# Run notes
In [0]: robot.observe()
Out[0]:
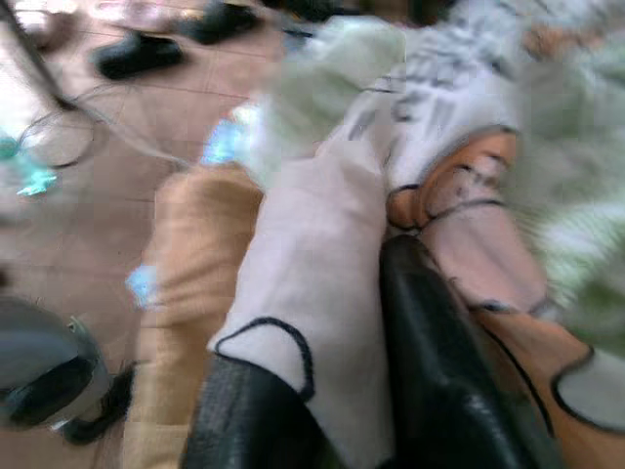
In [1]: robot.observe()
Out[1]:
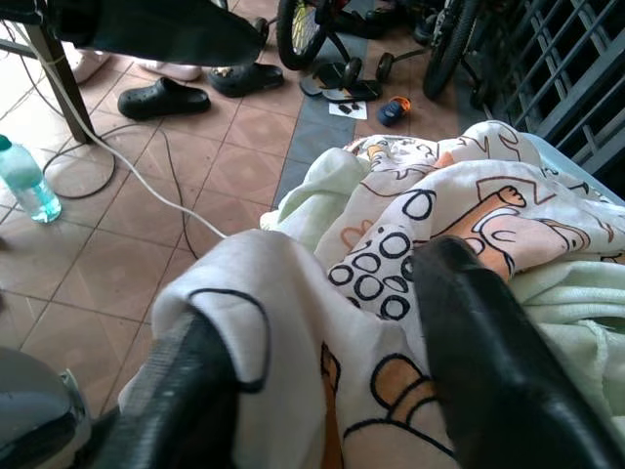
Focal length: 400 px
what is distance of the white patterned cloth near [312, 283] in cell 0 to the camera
Around 6.1 cm.
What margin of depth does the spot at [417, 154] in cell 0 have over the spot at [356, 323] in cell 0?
Depth difference is 3.6 cm.
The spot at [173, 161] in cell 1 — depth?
The depth is 109.4 cm.
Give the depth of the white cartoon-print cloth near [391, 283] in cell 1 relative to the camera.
I'd estimate 10.7 cm.
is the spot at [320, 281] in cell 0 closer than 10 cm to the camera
Yes
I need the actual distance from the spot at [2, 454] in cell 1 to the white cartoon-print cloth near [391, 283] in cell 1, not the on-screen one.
roughly 42.4 cm
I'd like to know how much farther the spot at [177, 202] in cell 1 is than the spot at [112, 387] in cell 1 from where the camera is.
Around 24.8 cm deeper.
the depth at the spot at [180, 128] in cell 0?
Somewhere near 99.7 cm.
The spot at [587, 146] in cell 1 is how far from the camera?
Maybe 100.2 cm.
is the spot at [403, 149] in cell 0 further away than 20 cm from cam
No
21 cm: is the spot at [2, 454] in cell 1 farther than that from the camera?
Yes
